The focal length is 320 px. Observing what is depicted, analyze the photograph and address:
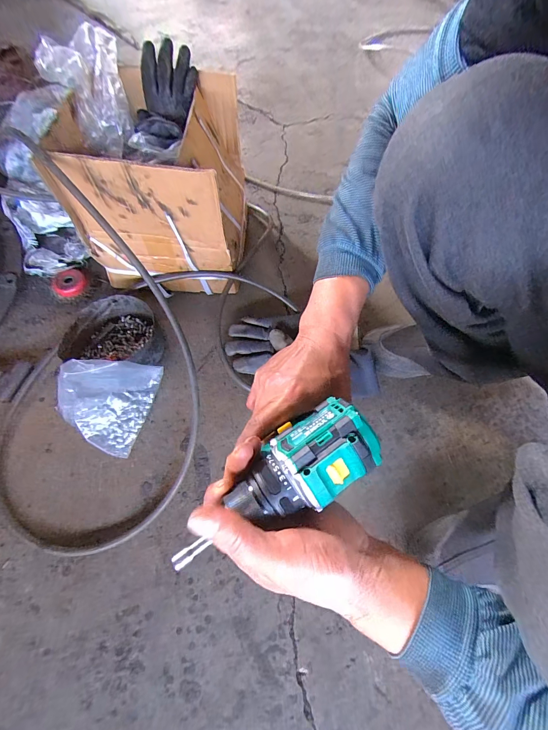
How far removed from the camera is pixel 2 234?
607 mm

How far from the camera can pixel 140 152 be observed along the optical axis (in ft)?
1.61

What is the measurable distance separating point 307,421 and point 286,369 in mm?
67

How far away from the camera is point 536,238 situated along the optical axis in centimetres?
21.6

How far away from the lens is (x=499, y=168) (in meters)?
0.19

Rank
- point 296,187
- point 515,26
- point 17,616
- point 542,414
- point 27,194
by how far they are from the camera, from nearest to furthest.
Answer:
1. point 515,26
2. point 17,616
3. point 542,414
4. point 27,194
5. point 296,187

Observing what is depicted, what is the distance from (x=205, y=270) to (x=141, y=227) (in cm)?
12.5

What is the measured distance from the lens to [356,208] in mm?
322

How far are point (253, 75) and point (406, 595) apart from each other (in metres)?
1.36

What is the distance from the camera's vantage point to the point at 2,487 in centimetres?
48.3

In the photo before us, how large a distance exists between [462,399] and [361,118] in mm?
904

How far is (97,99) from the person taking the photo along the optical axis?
1.629ft

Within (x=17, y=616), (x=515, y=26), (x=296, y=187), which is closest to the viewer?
(x=515, y=26)

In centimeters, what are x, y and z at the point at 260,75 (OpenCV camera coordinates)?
(-4.2, -92.4, 100.8)

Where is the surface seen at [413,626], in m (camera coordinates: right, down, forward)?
(0.094, 0.177, 0.214)

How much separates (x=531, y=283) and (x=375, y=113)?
218 mm

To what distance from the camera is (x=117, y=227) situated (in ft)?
1.73

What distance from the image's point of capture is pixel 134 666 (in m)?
0.40

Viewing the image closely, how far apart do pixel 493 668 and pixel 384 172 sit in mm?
346

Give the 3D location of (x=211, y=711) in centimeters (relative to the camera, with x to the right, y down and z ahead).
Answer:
(-7.6, 42.1, 38.4)

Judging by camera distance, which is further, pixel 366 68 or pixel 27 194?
pixel 366 68

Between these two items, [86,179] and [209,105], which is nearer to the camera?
[86,179]

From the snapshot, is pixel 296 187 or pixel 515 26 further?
pixel 296 187
